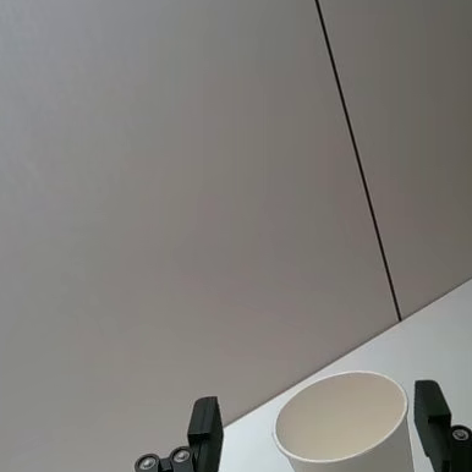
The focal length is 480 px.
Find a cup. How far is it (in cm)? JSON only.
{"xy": [340, 431], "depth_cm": 34.9}
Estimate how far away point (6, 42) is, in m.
0.385
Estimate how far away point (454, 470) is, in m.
0.149
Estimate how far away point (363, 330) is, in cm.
60.2
